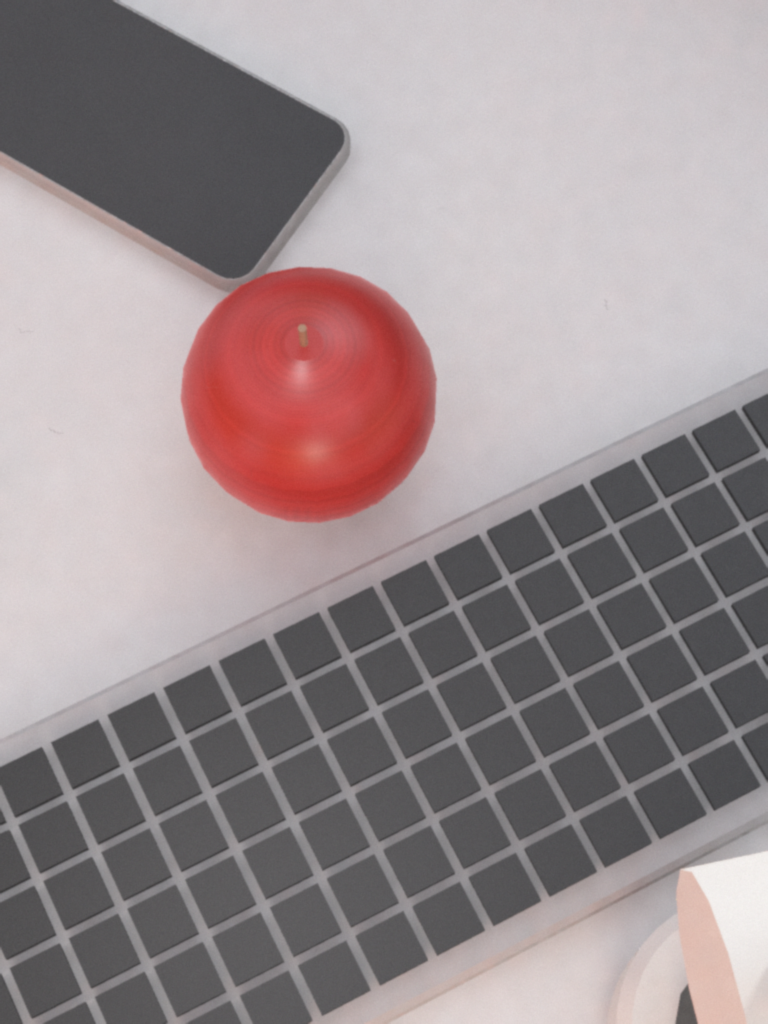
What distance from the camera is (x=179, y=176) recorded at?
0.664 meters

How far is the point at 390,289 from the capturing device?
2.156ft

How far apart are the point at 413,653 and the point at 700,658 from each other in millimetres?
89

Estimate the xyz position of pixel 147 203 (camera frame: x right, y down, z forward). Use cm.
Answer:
(-8.2, -10.7, 66.0)

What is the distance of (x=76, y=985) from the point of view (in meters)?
0.558

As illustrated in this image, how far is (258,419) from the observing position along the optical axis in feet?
1.857

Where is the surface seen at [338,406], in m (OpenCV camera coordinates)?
(-0.014, -0.031, 0.565)

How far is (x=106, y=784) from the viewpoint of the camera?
22.79 inches

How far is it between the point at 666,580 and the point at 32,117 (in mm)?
278

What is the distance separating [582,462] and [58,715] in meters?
0.186

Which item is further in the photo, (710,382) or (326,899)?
(710,382)

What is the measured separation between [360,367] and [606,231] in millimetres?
140

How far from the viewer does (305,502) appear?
58.1 centimetres

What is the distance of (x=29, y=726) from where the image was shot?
0.590m

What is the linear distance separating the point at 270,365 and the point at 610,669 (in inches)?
5.57

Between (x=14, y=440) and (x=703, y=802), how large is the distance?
0.838 feet

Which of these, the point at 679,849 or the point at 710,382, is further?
the point at 710,382

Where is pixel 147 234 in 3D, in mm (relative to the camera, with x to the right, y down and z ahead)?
(-82, -96, 656)

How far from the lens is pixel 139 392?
0.644m

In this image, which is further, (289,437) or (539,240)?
(539,240)

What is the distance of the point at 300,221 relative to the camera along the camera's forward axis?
0.663 metres
